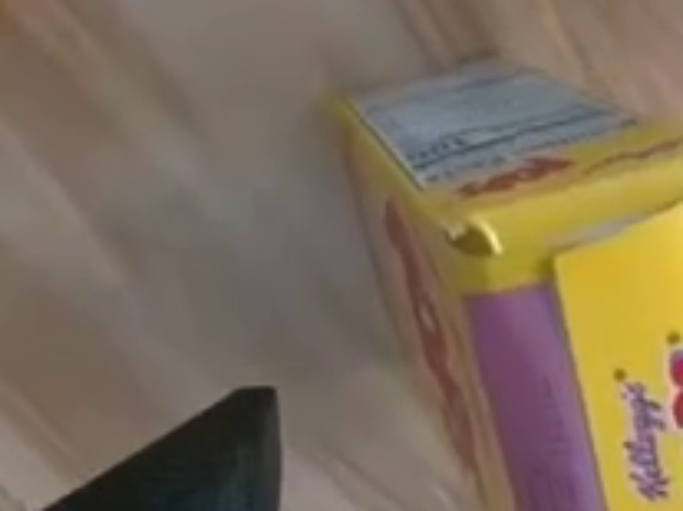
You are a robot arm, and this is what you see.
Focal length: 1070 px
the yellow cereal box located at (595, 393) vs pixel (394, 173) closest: the yellow cereal box located at (595, 393)
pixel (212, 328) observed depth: 0.264 m
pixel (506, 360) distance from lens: 0.140 m
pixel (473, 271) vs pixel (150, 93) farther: pixel (150, 93)
